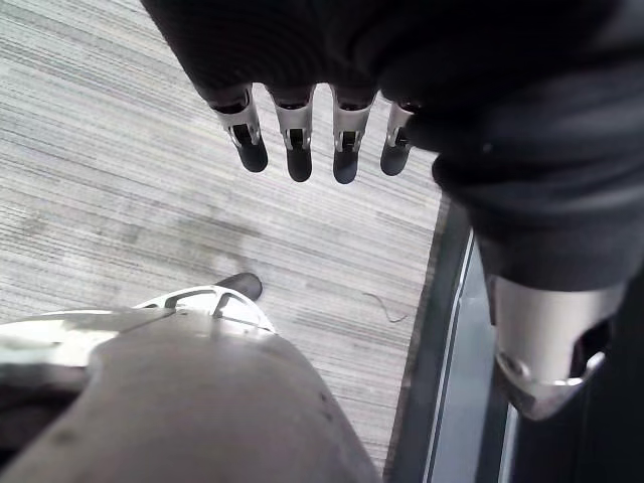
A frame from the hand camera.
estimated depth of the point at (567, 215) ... 6.1 centimetres
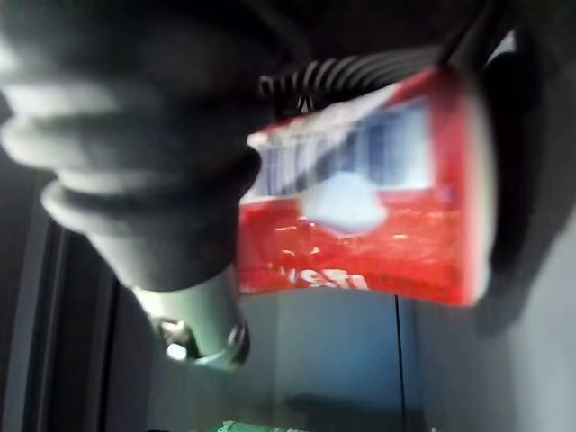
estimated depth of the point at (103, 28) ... 4.0 centimetres
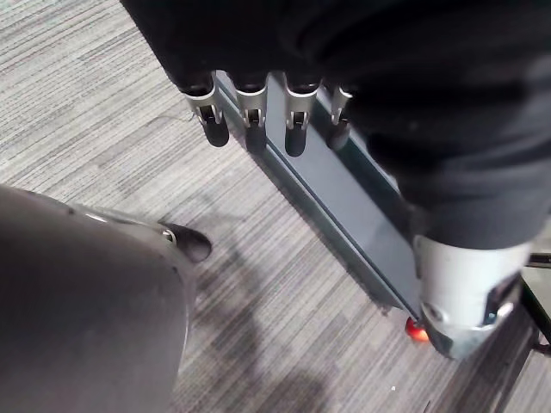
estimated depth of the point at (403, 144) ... 6.5 centimetres
